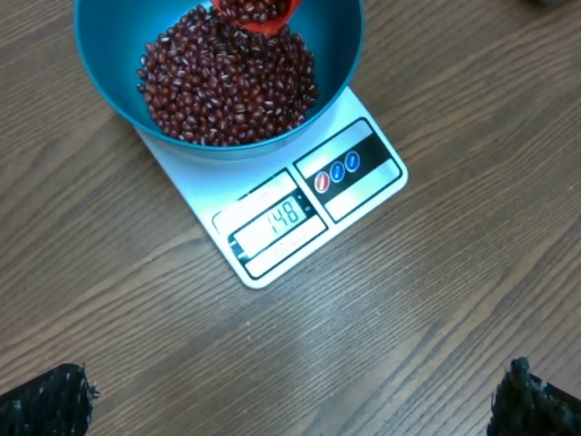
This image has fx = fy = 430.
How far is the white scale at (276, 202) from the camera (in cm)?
32.6
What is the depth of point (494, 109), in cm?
36.2
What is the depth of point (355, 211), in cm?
32.3
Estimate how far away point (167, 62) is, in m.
0.293
